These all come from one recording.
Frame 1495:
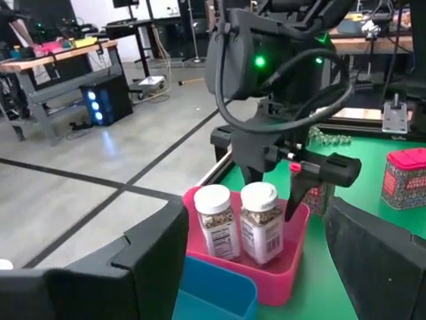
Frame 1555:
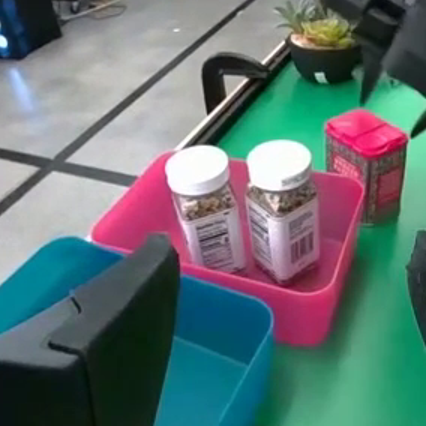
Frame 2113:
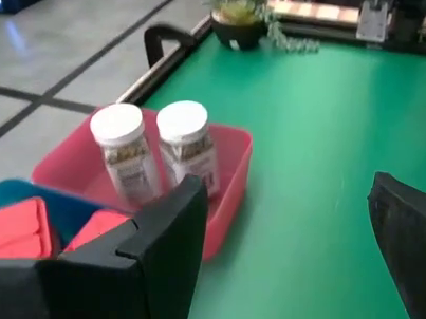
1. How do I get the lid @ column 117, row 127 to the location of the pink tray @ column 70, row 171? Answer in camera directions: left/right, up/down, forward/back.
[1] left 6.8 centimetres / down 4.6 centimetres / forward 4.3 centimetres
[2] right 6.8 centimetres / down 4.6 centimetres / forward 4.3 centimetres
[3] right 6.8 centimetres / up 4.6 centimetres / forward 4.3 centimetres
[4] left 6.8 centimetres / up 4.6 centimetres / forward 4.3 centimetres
1
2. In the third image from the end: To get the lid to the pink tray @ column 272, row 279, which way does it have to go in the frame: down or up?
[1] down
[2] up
1
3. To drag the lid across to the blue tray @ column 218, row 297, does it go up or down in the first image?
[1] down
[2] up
1
